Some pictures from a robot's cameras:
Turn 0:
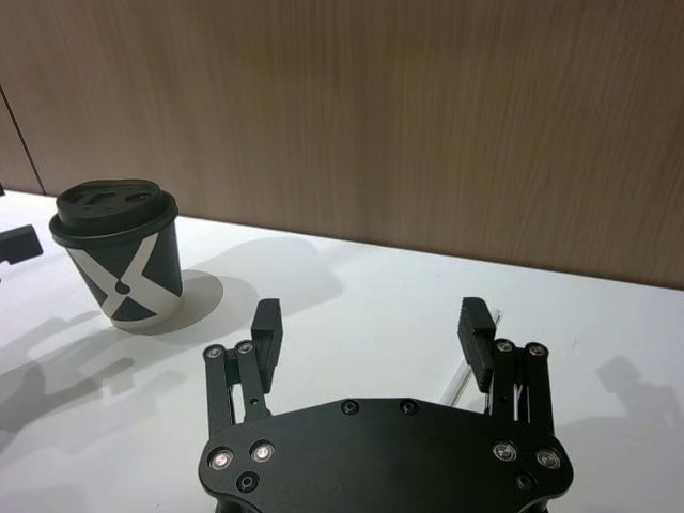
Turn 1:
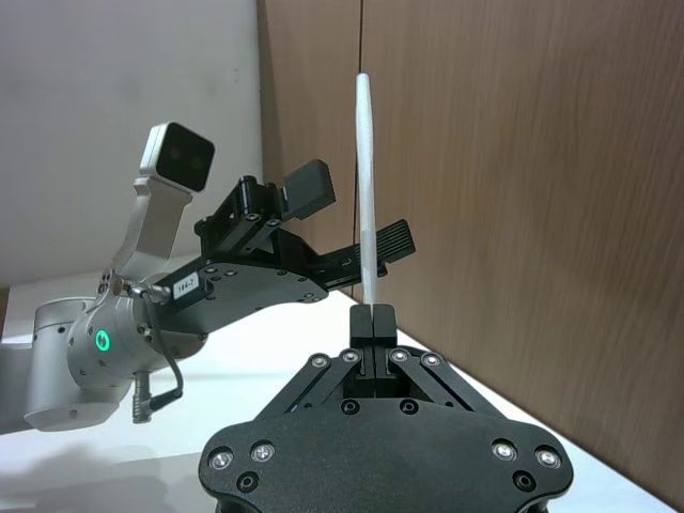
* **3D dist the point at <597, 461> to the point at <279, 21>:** 840 mm
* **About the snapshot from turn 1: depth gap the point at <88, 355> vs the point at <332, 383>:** 135 mm
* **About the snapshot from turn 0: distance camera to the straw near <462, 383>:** 302 mm
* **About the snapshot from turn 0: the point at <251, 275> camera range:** 412 mm
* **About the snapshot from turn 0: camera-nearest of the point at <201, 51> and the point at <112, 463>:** the point at <112, 463>
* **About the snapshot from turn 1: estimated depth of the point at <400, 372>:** 151 mm
